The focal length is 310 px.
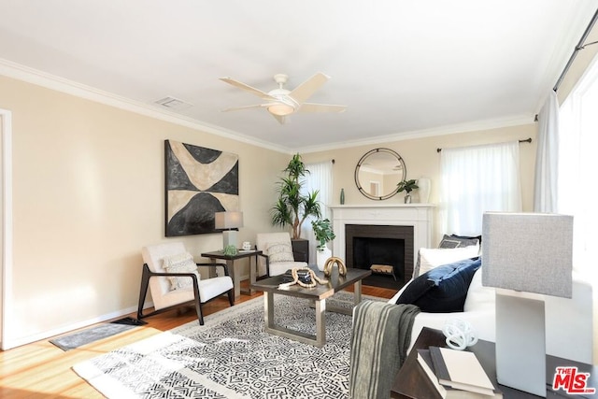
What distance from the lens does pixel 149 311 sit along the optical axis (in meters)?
3.74

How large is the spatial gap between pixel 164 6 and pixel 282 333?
283 cm

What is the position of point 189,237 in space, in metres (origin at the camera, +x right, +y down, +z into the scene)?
(-1.59, 0.56, 4.43)

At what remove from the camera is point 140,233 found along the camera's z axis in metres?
3.85

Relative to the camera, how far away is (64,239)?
3.15 m

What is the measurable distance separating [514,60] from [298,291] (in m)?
2.84

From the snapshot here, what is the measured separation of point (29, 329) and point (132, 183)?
175 cm

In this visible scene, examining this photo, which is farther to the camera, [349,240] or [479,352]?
[349,240]

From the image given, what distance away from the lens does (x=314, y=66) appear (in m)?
2.77

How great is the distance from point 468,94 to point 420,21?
1.75 meters

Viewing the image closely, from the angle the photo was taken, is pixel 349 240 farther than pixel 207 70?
Yes

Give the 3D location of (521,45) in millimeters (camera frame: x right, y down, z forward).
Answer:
(1799, -1245, 2465)

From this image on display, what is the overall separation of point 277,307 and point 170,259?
1.41 metres

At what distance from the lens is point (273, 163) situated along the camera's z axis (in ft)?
19.8

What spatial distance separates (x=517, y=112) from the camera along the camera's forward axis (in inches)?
164

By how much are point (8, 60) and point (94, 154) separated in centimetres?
106

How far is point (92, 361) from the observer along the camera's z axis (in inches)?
98.6

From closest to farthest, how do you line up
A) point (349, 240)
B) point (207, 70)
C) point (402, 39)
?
1. point (402, 39)
2. point (207, 70)
3. point (349, 240)

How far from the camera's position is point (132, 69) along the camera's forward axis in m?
2.88

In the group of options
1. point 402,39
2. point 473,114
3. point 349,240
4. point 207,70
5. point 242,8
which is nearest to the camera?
point 242,8

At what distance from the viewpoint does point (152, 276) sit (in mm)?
3391

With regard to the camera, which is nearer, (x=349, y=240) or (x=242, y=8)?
(x=242, y=8)

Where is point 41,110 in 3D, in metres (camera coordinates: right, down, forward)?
(-2.53, -0.87, 3.01)
